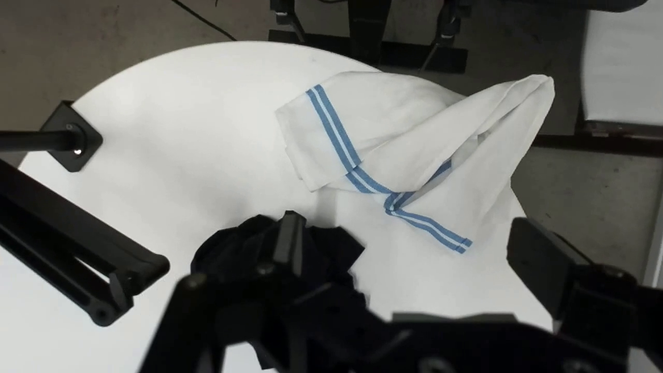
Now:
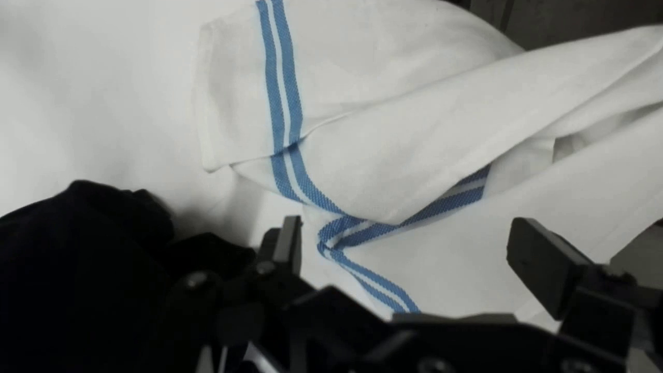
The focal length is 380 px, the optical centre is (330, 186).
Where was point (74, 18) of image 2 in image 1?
[177, 119]
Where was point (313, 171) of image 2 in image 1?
[375, 176]
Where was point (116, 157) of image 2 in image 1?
[231, 199]
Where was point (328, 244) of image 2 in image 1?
[391, 209]
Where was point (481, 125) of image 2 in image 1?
[447, 136]
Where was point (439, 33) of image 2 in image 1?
[413, 93]
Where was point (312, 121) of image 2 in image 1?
[363, 151]
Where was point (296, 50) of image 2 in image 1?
[340, 115]
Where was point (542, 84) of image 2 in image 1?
[469, 114]
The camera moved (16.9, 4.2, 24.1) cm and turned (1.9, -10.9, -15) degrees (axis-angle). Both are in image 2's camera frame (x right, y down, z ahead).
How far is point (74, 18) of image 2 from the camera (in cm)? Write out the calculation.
Match in image 1: (177, 119)
Lens distortion: small
Without the rotation = (177, 119) rotated by (-1.9, 10.9, 15) degrees = (275, 109)
Parallax in x = 275 − 74 = 201 px
Pixels from centre = 275 − 330 = -55 px
Depth = (focal length × move right − pixels from centre × move ahead) ÷ parallax = (380 × 16.9 − (-55) × 24.1) ÷ 201 = (6422 − (-1325.5)) ÷ 201 = 7747.5 ÷ 201 = 38.5 cm
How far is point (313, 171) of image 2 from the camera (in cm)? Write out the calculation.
Match in image 1: (375, 176)
Lens distortion: small
Without the rotation = (375, 176) rotated by (-1.9, 10.9, 15) degrees = (450, 211)
Parallax in x = 450 − 313 = 137 px
Pixels from centre = 450 − 330 = 120 px
Depth = (focal length × move right − pixels from centre × move ahead) ÷ parallax = (380 × 16.9 − 120 × 24.1) ÷ 137 = (6422 − 2892) ÷ 137 = 3530 ÷ 137 = 25.8 cm
